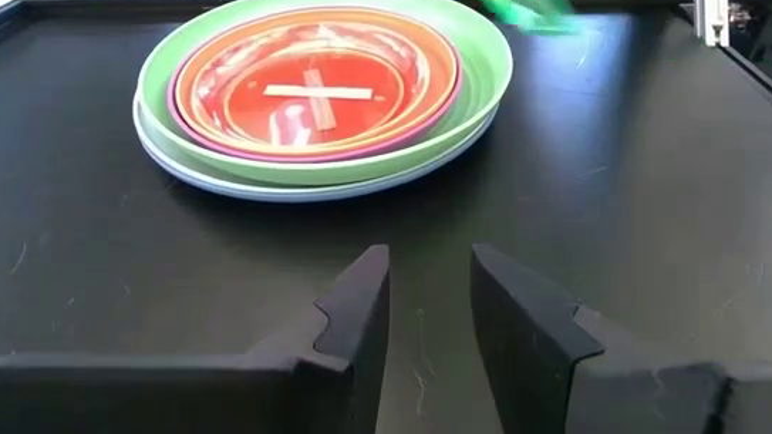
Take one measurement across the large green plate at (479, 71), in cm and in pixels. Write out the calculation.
True size ≈ 25.5 cm
Edges: (133, 122), (511, 63)
Size in the image = √((511 − 133)² + (122 − 63)²) = 383 px
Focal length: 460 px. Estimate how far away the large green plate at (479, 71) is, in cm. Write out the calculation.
Distance = focal length × true size / size in the image = 460 × 25.5 / 383 = 30.6 cm
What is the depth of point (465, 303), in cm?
22.9
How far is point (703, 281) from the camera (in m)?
0.235
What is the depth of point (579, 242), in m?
0.256
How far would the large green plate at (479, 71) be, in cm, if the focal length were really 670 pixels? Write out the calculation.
Distance = focal length × true size / size in the image = 670 × 25.5 / 383 = 44.6 cm
